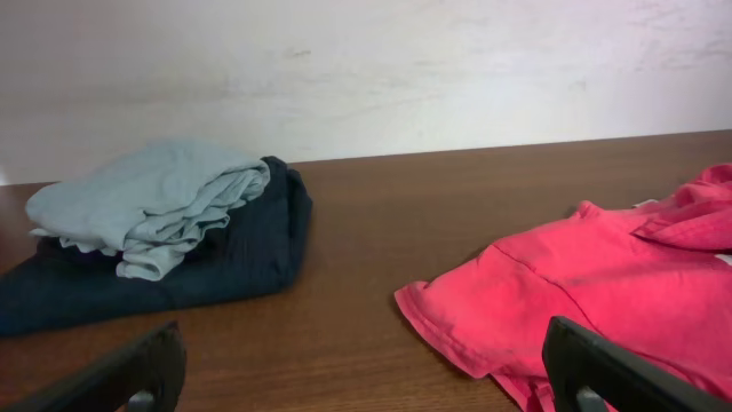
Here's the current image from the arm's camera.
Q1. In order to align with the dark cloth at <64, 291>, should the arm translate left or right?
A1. left

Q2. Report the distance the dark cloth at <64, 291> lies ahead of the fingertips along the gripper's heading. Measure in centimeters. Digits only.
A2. 17.7

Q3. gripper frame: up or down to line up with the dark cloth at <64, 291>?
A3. down

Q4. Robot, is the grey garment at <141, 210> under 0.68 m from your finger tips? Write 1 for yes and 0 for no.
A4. 1

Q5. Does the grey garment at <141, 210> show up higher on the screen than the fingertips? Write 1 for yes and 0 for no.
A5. 1

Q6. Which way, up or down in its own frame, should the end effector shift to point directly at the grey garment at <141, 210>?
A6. down

